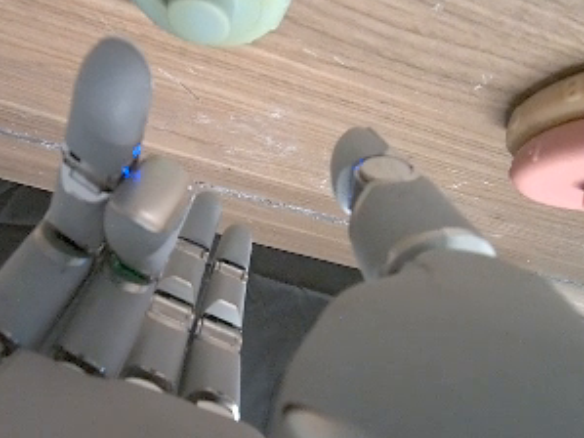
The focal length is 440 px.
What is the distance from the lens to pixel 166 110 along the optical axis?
304 millimetres

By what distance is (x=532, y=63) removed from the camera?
0.226 meters

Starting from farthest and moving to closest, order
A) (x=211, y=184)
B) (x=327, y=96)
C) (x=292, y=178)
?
(x=211, y=184) > (x=292, y=178) > (x=327, y=96)

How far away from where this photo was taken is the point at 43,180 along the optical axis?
21.35 inches

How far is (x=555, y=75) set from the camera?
233 mm

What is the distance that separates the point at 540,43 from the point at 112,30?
19.1cm

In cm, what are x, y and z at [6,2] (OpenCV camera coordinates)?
(-14.6, -10.4, 20.9)

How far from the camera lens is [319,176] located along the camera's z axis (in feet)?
1.288

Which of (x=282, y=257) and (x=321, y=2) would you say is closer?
(x=321, y=2)

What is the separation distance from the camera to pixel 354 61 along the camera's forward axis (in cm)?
23.4

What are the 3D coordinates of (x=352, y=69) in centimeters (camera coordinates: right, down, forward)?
(2.6, -6.7, 24.1)

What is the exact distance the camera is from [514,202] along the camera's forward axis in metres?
0.391

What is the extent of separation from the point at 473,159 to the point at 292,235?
341 millimetres

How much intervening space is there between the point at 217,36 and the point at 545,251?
1.462 ft

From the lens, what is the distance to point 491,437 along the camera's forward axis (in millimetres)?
50

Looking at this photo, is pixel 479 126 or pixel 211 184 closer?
pixel 479 126

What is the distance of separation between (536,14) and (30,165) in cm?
49.9

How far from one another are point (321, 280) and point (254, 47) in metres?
0.598

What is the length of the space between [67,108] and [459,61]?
0.261m

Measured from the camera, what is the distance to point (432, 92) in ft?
0.838

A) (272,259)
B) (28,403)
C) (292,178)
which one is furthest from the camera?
(272,259)

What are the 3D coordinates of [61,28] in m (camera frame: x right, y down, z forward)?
(-0.125, -0.096, 0.227)

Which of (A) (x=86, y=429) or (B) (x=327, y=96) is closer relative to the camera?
(A) (x=86, y=429)
